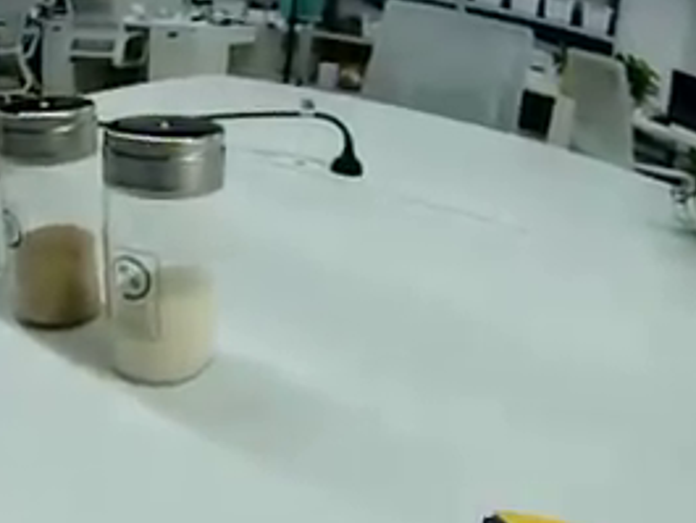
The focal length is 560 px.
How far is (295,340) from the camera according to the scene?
0.320 meters

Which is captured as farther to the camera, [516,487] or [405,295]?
[405,295]

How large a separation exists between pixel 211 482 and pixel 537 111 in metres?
3.921

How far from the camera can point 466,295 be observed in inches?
16.27

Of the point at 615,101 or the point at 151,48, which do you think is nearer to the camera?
the point at 615,101

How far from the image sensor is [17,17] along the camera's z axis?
2.289 metres

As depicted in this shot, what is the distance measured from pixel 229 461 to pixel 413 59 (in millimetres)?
1470

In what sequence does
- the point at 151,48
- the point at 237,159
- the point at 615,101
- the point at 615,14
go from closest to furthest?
1. the point at 237,159
2. the point at 615,101
3. the point at 151,48
4. the point at 615,14

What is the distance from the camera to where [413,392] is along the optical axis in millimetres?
295

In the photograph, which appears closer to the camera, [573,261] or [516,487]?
[516,487]

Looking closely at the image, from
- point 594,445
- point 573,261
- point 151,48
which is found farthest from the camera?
point 151,48

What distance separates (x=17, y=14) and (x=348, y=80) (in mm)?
3318

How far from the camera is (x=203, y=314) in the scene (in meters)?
0.260

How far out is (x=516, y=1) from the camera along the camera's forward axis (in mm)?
4499

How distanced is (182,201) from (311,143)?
0.540m

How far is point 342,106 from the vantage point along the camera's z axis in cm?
107.9

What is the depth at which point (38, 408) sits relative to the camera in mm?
225

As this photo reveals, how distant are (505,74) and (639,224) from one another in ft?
2.747

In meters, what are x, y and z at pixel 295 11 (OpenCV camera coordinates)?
(-0.315, -1.802, 3.714)

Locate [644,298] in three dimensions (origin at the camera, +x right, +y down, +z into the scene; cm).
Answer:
(28.7, 3.3, 47.4)

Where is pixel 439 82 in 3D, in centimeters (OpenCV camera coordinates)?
(27.1, -49.3, 148.6)

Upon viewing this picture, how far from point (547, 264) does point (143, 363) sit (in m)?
0.382

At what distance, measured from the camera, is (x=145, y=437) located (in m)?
0.226
